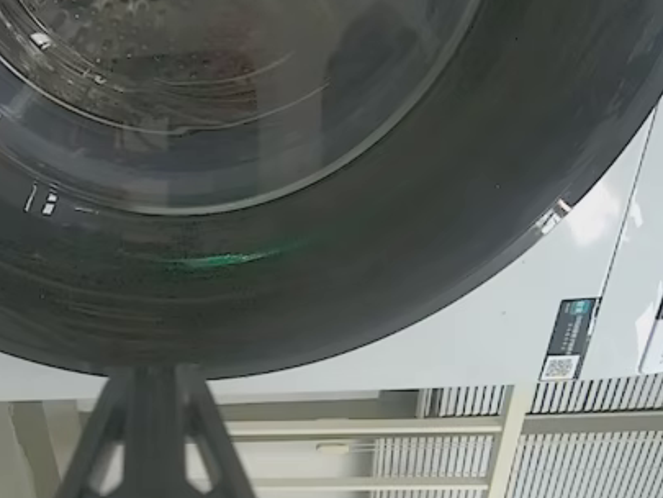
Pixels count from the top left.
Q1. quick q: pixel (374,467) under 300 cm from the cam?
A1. yes

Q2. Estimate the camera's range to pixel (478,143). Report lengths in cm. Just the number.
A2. 43.0

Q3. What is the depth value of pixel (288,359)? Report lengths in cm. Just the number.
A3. 46.9

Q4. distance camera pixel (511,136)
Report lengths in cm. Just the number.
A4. 42.5

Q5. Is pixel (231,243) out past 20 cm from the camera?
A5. yes

